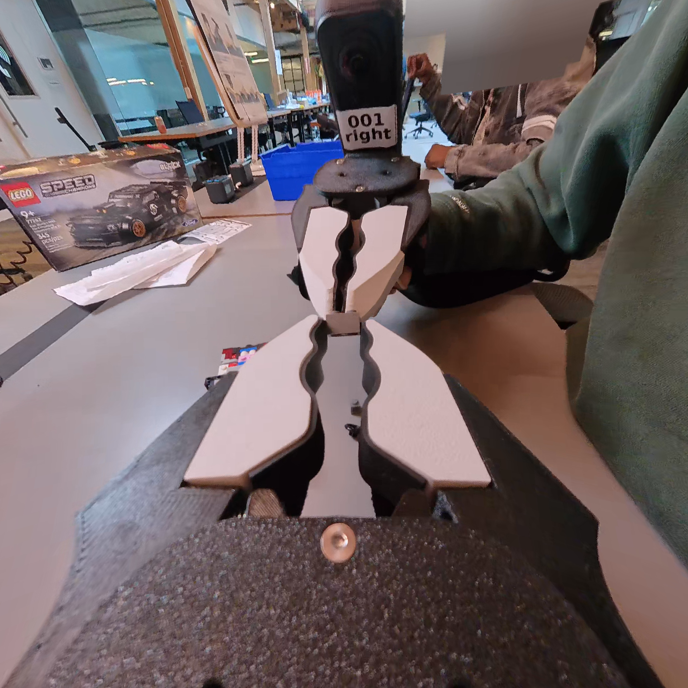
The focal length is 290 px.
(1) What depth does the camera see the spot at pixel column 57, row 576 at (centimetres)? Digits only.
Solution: 16.3
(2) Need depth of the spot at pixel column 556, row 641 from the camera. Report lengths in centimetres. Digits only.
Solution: 4.0
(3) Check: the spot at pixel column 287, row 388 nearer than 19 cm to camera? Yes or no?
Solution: Yes.
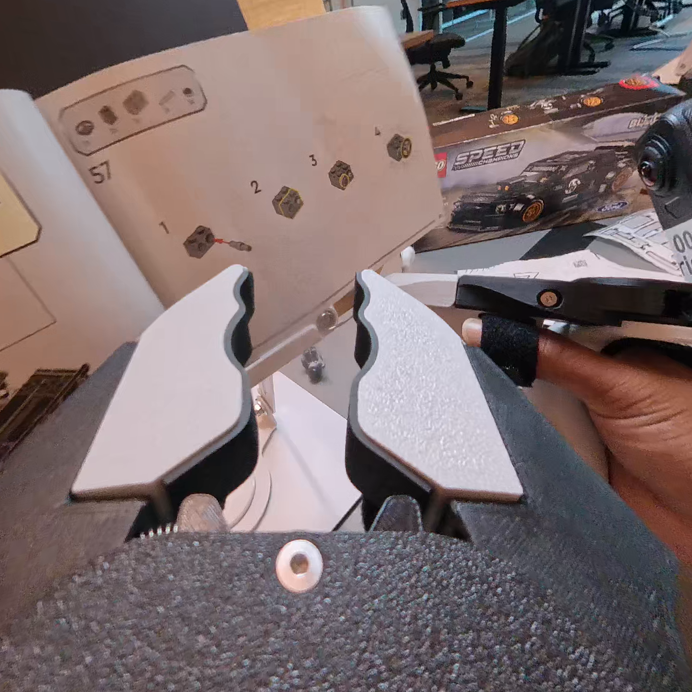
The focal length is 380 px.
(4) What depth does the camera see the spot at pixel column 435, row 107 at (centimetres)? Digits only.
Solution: 327.3
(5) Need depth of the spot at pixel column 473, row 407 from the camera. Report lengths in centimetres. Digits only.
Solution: 8.2
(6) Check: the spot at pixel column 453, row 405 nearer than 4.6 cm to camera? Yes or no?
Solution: No.
